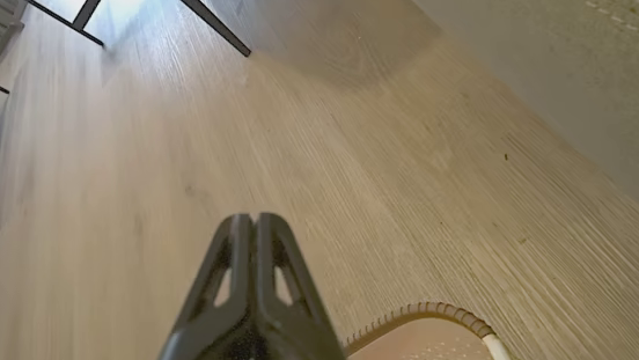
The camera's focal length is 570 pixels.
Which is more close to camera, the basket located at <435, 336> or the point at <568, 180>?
the basket located at <435, 336>

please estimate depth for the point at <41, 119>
79.7 in

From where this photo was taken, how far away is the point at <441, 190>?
25.7 in

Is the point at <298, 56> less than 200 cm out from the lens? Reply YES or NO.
YES

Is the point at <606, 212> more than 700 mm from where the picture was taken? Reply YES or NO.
NO

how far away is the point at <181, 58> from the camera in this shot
51.5 in

